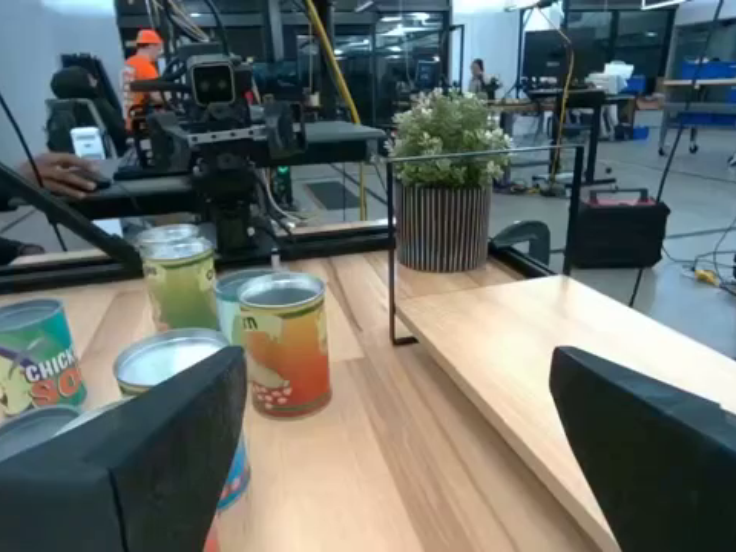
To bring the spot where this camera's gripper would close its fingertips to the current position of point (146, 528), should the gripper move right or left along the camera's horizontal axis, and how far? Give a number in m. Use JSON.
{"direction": "left", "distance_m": 0.038}

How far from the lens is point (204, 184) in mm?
670

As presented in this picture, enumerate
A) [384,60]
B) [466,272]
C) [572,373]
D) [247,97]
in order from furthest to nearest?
[384,60], [466,272], [247,97], [572,373]

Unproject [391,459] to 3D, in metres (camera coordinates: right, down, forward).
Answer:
(0.016, 0.127, 0.343)

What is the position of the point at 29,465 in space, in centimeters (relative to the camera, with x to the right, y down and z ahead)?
(-4.0, 2.2, 5.7)

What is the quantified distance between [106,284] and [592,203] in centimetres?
273.1

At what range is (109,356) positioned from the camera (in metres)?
0.486

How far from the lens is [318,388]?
0.386 meters

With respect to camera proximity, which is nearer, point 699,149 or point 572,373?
point 572,373

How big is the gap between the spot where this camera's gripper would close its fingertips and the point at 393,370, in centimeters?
34.7

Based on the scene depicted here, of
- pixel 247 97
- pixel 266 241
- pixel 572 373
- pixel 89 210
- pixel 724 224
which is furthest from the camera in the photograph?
pixel 724 224

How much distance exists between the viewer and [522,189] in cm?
450.6

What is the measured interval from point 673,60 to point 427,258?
5.281 meters

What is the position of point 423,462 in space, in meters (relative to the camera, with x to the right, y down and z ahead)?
(0.038, 0.128, 0.340)

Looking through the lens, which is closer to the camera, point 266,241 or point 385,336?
point 385,336

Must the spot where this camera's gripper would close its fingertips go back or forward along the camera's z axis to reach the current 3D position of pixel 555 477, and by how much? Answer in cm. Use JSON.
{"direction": "forward", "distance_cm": 15.4}

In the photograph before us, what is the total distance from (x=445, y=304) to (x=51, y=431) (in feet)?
1.081

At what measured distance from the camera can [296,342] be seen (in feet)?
1.185

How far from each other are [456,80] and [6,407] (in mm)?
4631

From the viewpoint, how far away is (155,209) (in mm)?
1030

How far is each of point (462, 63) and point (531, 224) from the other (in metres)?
4.182

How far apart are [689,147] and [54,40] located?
6024mm

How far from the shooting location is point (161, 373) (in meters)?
0.274

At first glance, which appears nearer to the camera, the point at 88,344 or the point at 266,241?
the point at 88,344

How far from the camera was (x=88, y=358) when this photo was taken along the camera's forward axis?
484 mm

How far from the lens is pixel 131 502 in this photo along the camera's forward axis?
61 mm

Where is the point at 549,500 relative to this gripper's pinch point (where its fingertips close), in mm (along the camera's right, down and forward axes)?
(104, 121, 198)
